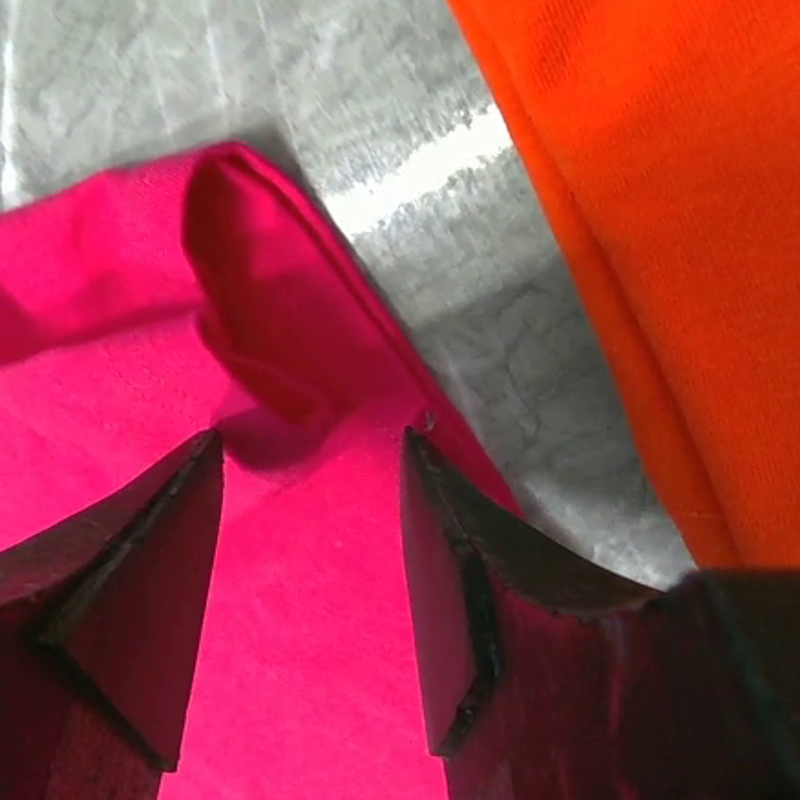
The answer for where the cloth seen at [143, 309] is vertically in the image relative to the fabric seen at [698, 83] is down.
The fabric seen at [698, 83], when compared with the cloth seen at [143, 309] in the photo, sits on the right.
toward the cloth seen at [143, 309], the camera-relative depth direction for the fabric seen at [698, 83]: farther
